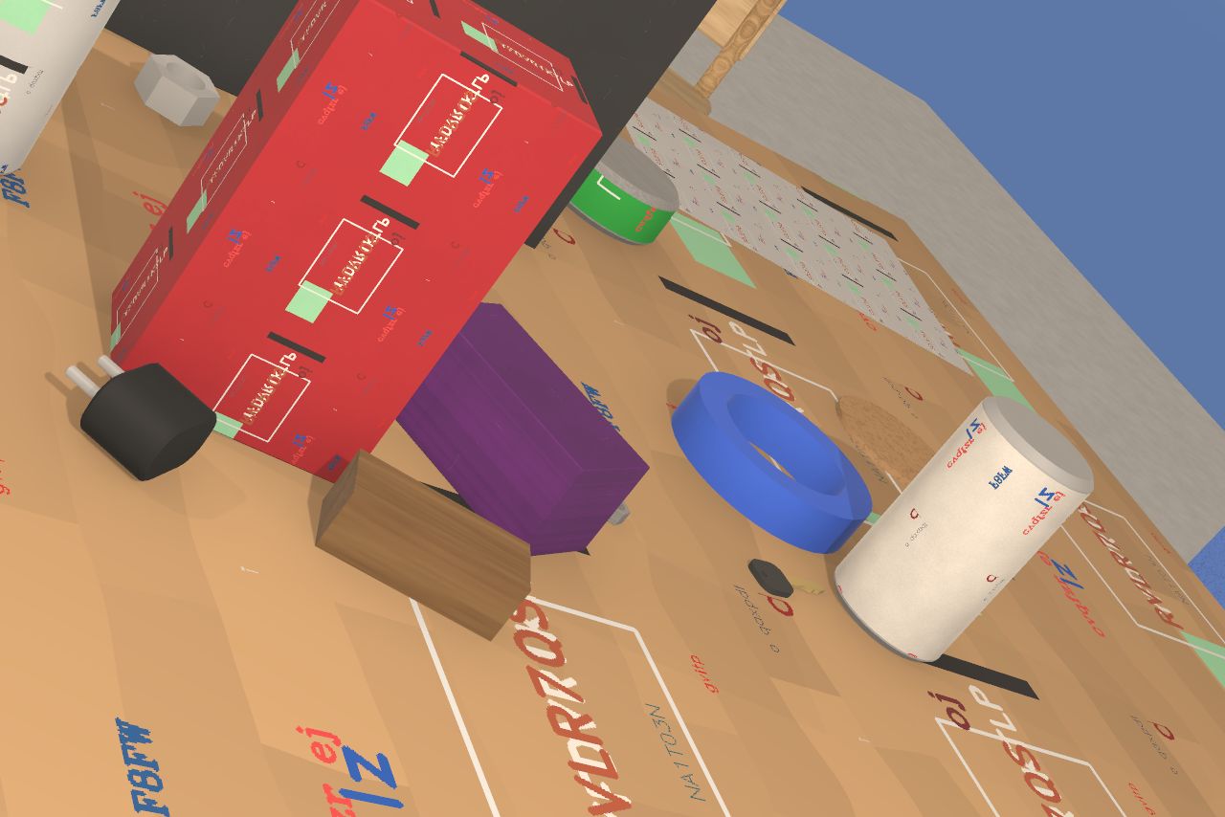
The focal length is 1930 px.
Can you tell how far the can at <962, 529> is from the camera? Roughly is fine.
89 centimeters

Can you tell how far the box at <350, 219> is from the camera? Roughly is fine.
66 centimeters

Can you tell how far the coaster at <883, 438> is from the camera? Roughly is fine.
116 centimeters

Can you tell how far the spot at <1148, 661> is from the camera? Roughly is fine.
115 centimeters

Can you tell how far the spot at <676, 97> is from the camera? Roughly is fine.
281 centimeters

Can you tell how far the spot at <343, 781> is from the camera? Roughly is fine.
59 centimeters

